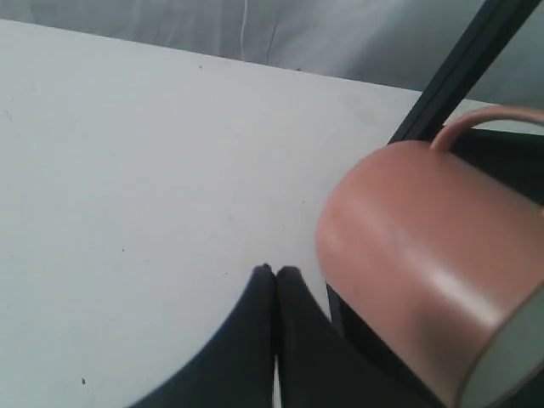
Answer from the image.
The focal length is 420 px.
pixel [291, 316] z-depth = 8.8 cm
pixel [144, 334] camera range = 34.8 cm
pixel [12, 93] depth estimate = 46.6 cm
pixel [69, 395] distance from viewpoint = 31.3 cm
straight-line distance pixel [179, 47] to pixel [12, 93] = 26.8 cm
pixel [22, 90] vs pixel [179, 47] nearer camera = pixel [22, 90]
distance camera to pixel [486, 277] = 13.9 cm
